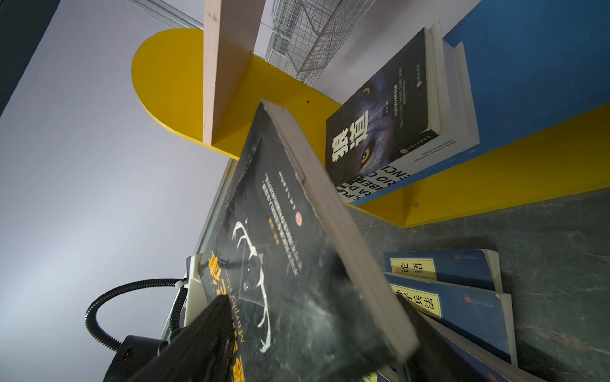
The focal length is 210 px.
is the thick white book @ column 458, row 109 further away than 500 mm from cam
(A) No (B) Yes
A
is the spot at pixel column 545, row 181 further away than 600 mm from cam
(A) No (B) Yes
A
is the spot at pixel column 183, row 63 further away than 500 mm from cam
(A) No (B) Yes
A
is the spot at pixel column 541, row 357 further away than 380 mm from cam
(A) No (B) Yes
A
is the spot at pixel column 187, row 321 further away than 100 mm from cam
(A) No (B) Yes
B
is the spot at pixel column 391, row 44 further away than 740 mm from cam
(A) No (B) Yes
A
